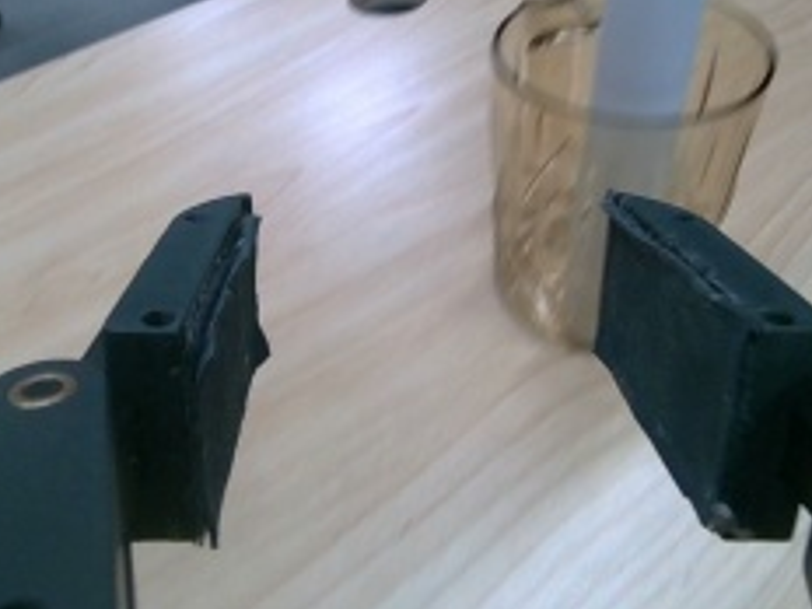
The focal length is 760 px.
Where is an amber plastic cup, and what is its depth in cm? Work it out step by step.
Position in the image: (558, 131)
Edge pixels: (495, 166), (740, 166)
Size in pixels = 740 - 495 = 245 px
Physical size ~ 6.7 cm
Distance = focal length * physical size / size in pixels = 760 * 6.7 / 245 = 20.8 cm
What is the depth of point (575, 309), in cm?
25.0
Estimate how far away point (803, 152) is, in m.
0.33
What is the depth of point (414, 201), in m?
0.33
